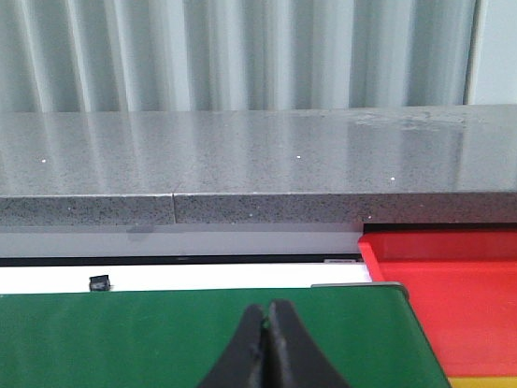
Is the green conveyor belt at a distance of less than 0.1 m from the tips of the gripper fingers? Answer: No.
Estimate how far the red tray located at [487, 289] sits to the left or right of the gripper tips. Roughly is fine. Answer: Right by 0.23 m.
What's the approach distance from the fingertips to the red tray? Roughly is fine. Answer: 0.33 m.
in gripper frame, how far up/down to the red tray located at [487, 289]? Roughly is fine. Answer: Down by 0.18 m.
